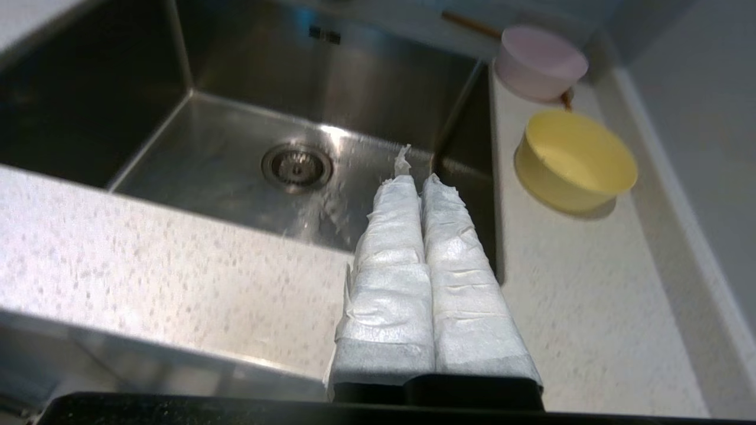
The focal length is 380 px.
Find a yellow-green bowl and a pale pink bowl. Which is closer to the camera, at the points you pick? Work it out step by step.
Yellow-green bowl: pixel (575, 160), depth ≈ 42.3 cm
Pale pink bowl: pixel (541, 61), depth ≈ 50.4 cm
Comparison: 42.3 < 50.4
Closer: yellow-green bowl
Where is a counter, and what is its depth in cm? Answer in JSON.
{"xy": [578, 307], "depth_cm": 32.1}
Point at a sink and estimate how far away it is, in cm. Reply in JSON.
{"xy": [236, 160], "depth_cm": 63.7}
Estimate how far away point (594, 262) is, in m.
0.357
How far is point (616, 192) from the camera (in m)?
0.355
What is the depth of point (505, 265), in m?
0.334
